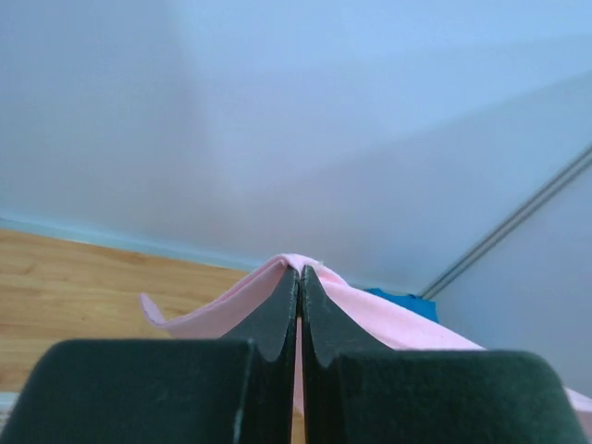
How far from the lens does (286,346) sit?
0.071 meters

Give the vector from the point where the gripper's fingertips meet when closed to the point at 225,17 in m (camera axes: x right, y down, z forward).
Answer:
(-0.111, -0.322, 0.370)

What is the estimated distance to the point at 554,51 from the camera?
65.9 cm

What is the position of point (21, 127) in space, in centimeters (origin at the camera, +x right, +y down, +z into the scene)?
(-45.0, -15.7, 57.2)

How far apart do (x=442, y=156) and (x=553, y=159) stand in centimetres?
30.8

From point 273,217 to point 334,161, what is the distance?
0.191 meters

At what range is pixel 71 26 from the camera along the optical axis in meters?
0.491

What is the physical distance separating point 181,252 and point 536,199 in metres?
0.906

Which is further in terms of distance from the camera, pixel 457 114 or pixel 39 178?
pixel 457 114

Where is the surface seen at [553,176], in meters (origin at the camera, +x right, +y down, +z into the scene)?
(0.636, -0.123, 0.903)

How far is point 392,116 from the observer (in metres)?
0.691

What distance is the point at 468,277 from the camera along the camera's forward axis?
3.535 feet

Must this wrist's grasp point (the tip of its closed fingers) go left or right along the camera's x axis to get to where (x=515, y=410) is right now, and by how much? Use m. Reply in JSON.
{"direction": "right", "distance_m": 0.019}

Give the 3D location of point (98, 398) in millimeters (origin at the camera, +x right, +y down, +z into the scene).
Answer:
(-17, 15, 30)

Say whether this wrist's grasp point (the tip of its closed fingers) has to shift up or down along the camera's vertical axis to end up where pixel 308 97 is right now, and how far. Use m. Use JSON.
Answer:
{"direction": "up", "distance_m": 0.243}

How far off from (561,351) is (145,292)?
36.90 inches

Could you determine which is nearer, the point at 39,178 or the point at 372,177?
the point at 39,178

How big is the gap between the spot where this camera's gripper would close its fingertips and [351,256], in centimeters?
84.3

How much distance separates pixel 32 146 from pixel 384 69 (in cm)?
61.0

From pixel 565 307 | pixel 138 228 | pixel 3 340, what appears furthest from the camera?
pixel 565 307

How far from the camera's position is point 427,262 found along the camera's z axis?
1071 millimetres

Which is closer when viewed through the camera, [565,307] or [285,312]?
[285,312]

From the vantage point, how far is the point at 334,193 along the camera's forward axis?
0.804 metres

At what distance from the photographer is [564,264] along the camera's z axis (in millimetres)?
864

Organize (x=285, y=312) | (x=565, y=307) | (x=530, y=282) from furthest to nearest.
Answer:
(x=530, y=282), (x=565, y=307), (x=285, y=312)

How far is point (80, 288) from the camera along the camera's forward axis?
2.167ft

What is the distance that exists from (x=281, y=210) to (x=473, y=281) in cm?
64.0
